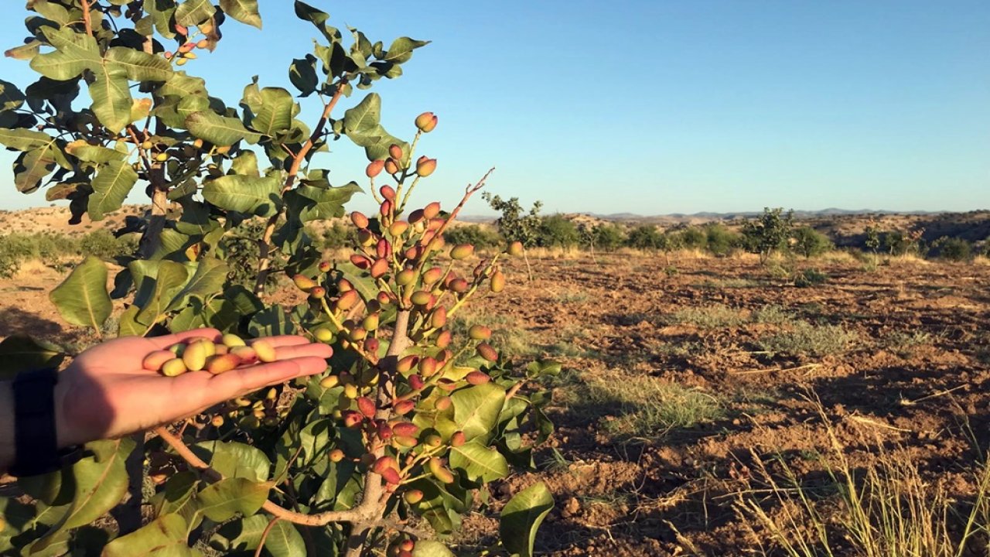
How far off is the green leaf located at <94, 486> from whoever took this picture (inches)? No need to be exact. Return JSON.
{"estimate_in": 17}

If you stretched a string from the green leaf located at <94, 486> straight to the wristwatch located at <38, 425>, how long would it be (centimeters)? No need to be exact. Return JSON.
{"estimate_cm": 6}

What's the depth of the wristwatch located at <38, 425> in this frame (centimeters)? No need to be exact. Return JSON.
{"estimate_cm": 44}

